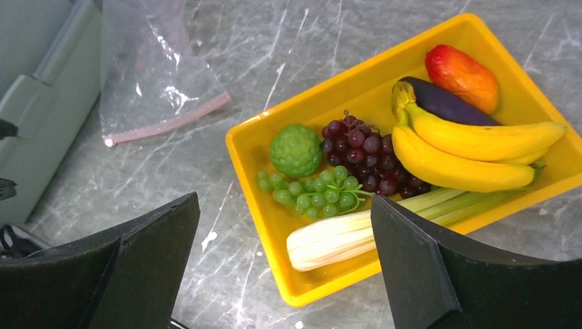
Prompt: I need the distance from the fingertips to the yellow tray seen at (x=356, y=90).
(a) 120 millimetres
(b) 536 millimetres
(c) 326 millimetres
(d) 198 millimetres
Response: (c)

